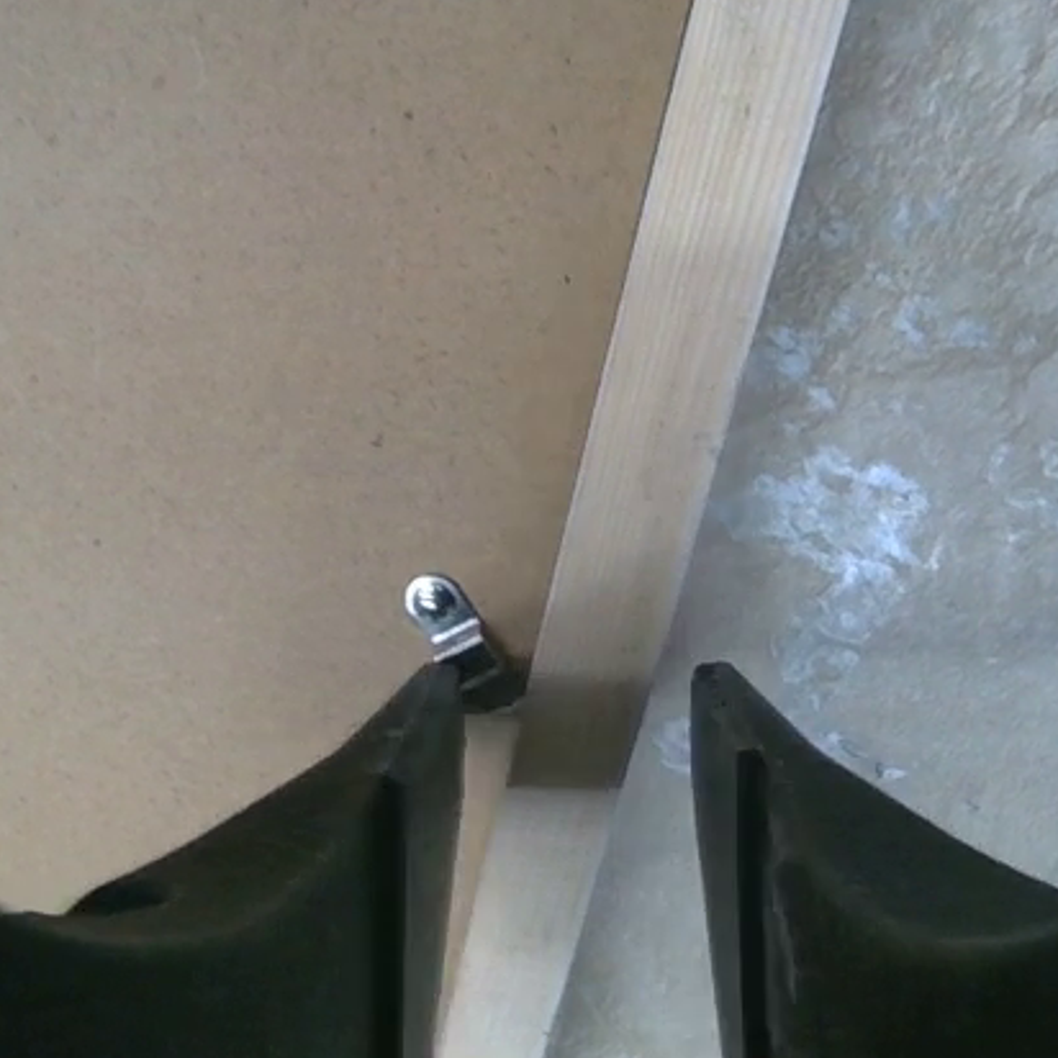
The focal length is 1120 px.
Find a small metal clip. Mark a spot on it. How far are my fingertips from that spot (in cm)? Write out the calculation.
Where the fingertips would meet: at (576, 685), depth ~ 15.0 cm
Small metal clip: at (435, 602), depth ~ 15.5 cm
Forward = object depth - fingertip depth = 15.5 - 15.0 = 0.5 cm
Right of the fingertips ~ -2.0 cm
Down from the fingertips ~ -1.1 cm
Distance = sqrt(forward**2 + right**2 + down**2) = sqrt(0.5**2 + (-2.0)**2 + (-1.1)**2) = 2.3 cm
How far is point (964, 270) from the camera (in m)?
0.138
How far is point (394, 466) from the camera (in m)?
0.148
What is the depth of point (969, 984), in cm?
4.5
